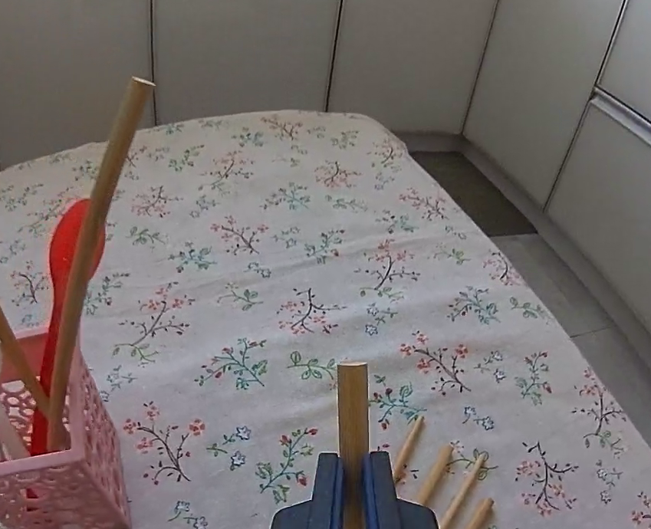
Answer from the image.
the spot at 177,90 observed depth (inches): 38
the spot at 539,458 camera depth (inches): 11
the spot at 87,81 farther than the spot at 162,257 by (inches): 19
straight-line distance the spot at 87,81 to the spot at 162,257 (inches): 28
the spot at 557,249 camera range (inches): 40
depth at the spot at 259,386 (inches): 12
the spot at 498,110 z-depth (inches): 44
